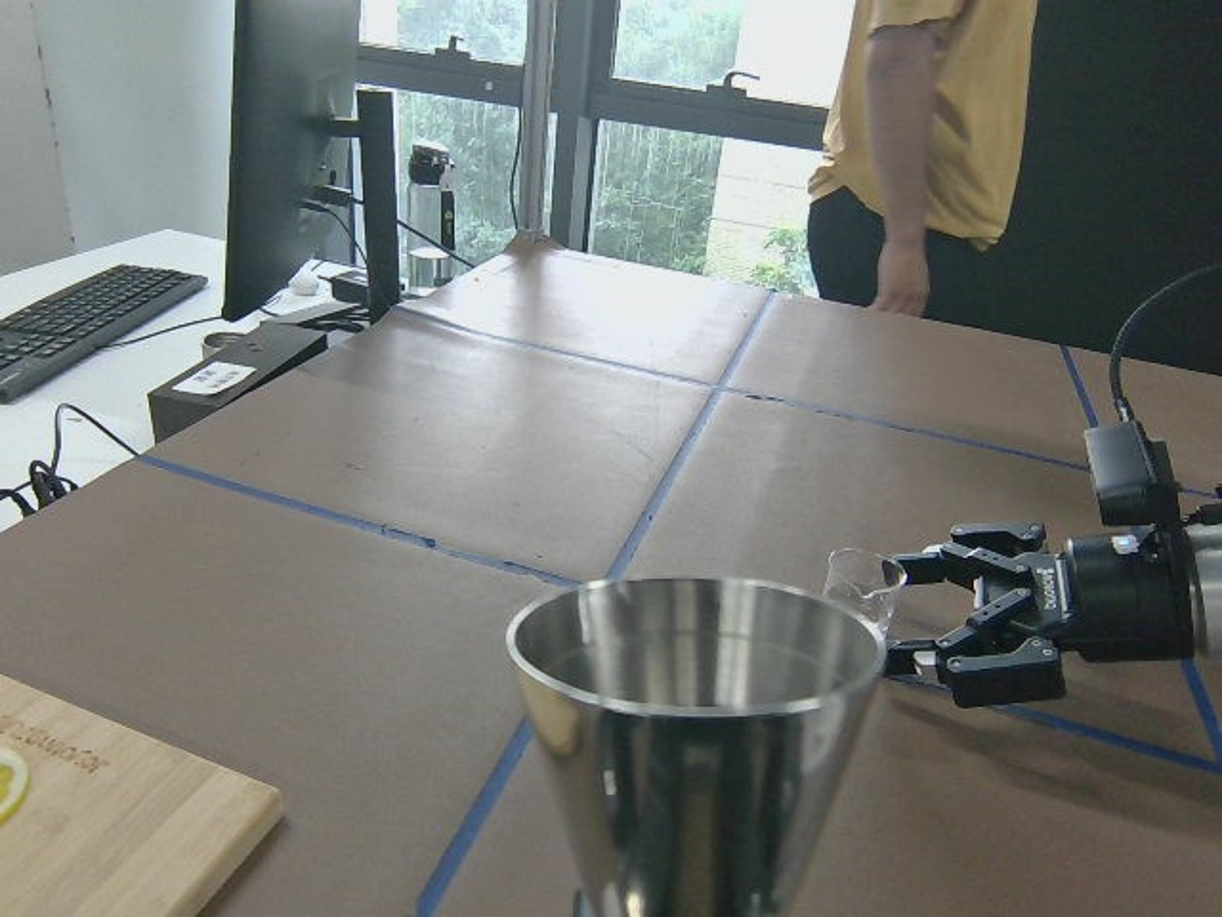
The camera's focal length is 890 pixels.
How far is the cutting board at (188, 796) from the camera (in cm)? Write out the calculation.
Real size ≈ 11.3 cm
Edge pixels: (27, 796), (279, 796)
Apparent size = 279 - 27 = 252 px
Distance = focal length × real size / apparent size = 890 × 11.3 / 252 = 39.9 cm
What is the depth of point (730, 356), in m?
1.047
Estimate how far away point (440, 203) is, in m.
1.300
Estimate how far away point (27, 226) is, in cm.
207.0
